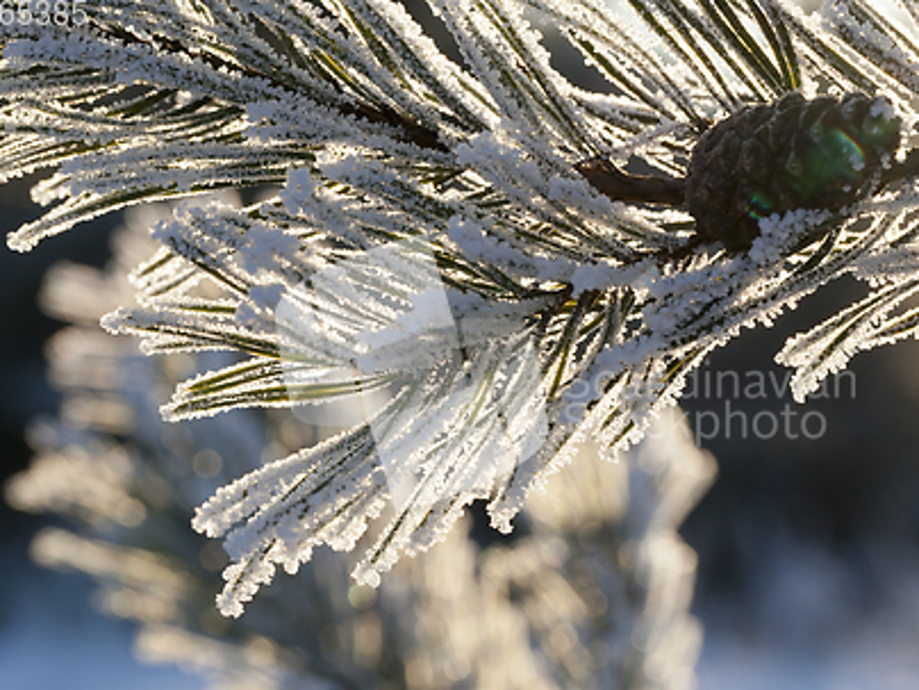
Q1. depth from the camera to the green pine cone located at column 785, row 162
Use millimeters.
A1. It's 157 mm away.

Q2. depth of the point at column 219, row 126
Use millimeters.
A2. It's 187 mm away.

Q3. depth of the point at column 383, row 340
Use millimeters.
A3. It's 144 mm away.

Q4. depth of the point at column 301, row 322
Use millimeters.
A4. It's 143 mm away.

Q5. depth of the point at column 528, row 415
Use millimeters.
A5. It's 159 mm away.

